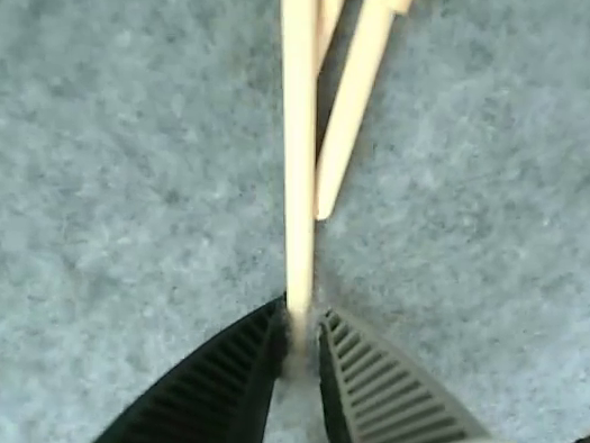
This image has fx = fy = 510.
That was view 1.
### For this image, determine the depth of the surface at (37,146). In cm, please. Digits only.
9.2

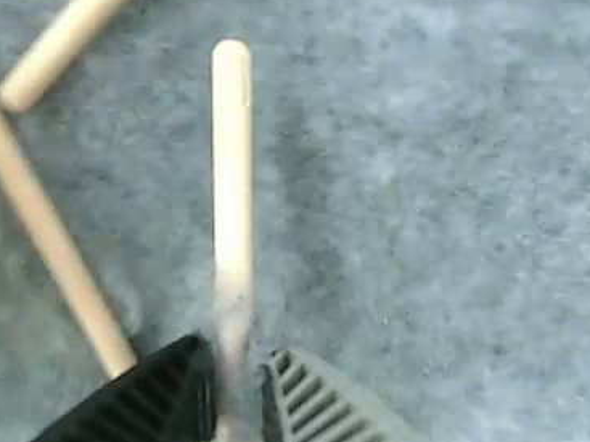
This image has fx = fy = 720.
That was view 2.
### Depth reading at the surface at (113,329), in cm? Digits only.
13.8

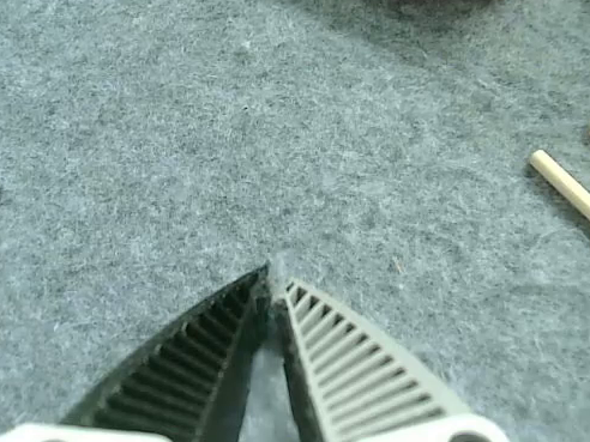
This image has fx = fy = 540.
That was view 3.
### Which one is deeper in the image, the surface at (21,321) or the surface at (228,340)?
surface at (21,321)

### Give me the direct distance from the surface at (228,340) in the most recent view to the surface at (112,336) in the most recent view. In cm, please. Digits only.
7.2

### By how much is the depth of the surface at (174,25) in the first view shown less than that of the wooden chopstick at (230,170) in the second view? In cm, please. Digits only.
3.7

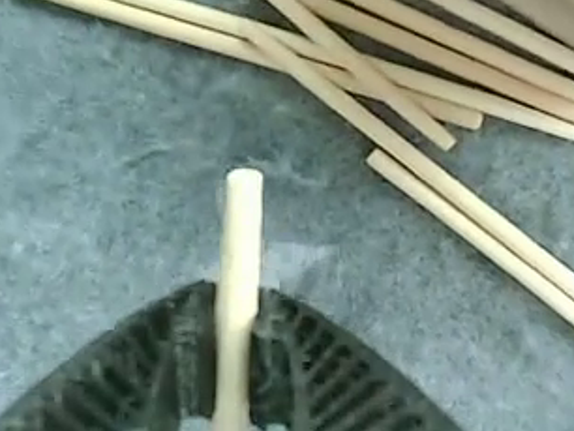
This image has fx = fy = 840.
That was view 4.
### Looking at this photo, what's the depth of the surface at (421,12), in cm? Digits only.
24.0

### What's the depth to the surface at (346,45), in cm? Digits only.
23.8

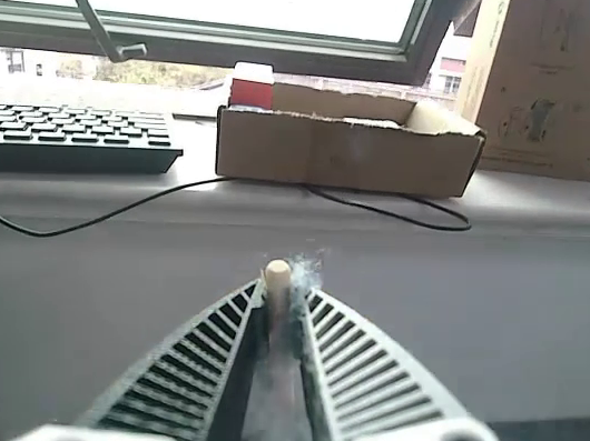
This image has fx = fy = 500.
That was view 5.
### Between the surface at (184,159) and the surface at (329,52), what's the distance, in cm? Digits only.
45.4

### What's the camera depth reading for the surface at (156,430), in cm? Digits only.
8.4

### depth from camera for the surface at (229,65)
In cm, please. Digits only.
74.4

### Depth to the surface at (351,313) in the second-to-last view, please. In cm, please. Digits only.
24.7

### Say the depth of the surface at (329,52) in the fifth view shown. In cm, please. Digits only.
76.2

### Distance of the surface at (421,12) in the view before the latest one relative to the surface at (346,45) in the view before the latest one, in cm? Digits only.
2.4

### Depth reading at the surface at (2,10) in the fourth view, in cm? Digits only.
25.4

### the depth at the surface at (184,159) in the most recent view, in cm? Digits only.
38.3

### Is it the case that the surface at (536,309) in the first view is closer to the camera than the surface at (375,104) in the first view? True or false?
False

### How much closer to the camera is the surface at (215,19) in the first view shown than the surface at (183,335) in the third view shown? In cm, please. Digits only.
2.3

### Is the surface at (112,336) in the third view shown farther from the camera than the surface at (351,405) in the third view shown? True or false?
True

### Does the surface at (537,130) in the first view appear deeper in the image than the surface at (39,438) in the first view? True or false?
False

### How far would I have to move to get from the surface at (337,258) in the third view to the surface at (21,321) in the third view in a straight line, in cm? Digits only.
10.2

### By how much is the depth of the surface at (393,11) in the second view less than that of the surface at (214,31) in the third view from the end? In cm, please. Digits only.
9.3

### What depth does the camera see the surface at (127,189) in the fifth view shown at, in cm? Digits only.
32.2

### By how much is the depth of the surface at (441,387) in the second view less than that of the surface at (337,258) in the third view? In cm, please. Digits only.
2.7

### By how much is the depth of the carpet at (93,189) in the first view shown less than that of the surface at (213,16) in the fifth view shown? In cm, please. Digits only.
60.5

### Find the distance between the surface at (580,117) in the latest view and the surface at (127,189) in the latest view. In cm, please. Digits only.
39.2

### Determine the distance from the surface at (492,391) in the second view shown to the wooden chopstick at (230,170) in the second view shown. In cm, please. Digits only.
6.7

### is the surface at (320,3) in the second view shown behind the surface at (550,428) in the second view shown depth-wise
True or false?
False

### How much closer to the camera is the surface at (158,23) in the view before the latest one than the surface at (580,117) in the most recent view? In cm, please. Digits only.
20.7

